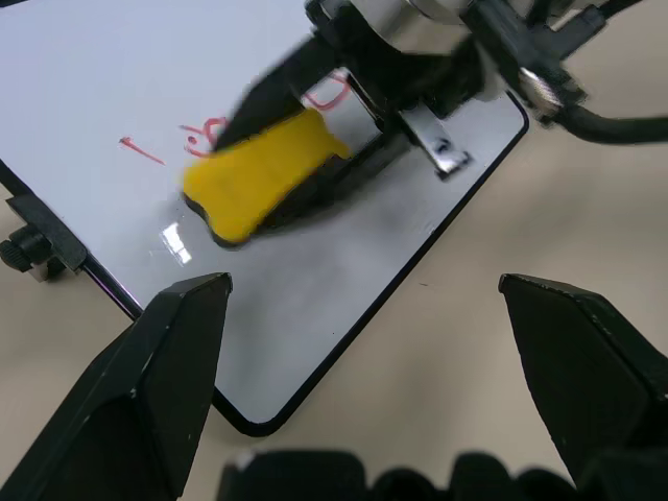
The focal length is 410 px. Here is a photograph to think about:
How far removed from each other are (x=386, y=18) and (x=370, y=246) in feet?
0.30

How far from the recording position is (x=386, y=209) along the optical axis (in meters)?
0.20

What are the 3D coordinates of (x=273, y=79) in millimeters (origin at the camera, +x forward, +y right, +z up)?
(161, -23, 68)

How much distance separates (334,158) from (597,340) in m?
0.12

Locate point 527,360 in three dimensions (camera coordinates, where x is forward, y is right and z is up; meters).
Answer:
(0.092, 0.044, -0.024)

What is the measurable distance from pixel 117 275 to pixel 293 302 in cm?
6.5

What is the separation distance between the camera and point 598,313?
2.77 inches

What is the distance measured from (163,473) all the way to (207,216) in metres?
0.10

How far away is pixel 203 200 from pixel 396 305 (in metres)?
0.10

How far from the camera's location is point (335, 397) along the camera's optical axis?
16.5 cm

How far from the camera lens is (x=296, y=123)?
169mm

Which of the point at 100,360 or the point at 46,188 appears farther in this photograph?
the point at 46,188

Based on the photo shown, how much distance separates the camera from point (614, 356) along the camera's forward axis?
0.06 metres

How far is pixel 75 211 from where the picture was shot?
0.15 metres

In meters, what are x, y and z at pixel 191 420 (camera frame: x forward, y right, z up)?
(0.074, -0.026, -0.030)

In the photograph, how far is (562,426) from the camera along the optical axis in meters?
0.08

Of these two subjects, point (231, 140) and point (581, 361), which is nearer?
point (581, 361)

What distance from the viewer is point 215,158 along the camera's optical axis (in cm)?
15.7

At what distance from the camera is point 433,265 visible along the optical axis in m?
0.21

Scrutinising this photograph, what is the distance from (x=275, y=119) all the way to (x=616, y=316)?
137mm

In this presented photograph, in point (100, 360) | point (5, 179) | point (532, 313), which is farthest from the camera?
point (5, 179)

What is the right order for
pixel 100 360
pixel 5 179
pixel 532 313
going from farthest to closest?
pixel 5 179 > pixel 532 313 > pixel 100 360

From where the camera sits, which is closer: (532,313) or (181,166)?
(532,313)
